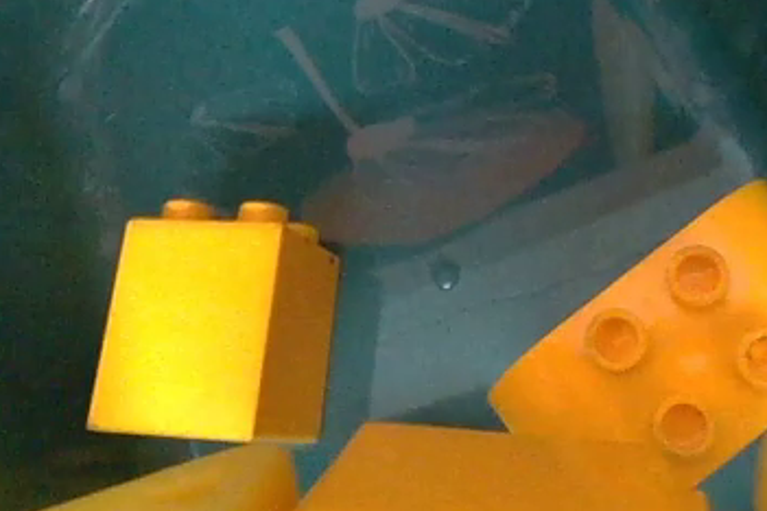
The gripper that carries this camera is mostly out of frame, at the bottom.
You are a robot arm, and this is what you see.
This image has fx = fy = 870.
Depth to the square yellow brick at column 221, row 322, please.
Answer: 0.151 m.
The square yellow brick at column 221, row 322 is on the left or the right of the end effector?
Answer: Left.
